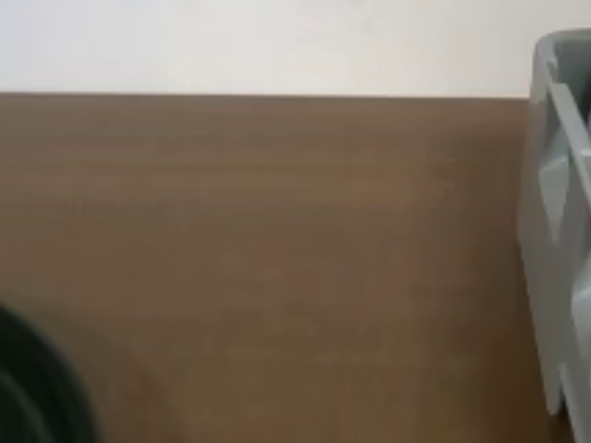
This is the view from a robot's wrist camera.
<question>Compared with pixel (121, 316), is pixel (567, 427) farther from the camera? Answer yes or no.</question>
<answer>no</answer>
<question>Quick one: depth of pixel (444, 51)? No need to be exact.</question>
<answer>0.60m</answer>
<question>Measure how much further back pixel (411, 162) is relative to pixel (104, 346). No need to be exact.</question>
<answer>0.12m</answer>
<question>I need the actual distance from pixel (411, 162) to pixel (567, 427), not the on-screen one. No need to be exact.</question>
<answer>0.23m</answer>
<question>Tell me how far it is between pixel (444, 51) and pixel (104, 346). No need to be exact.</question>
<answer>0.31m</answer>
